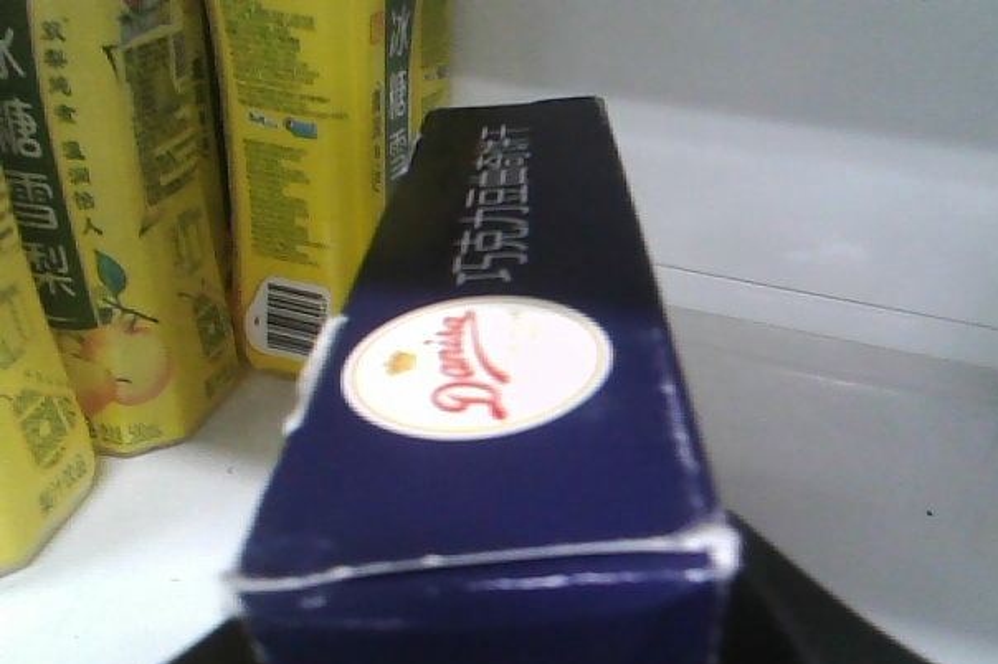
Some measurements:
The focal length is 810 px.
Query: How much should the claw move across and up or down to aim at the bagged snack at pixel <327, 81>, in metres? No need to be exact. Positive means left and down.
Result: 0.06, -0.06
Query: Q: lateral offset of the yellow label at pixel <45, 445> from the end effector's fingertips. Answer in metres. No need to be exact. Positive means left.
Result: 0.13
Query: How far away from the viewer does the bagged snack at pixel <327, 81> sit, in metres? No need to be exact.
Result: 0.25
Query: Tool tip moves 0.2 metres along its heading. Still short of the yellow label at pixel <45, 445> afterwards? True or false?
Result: false
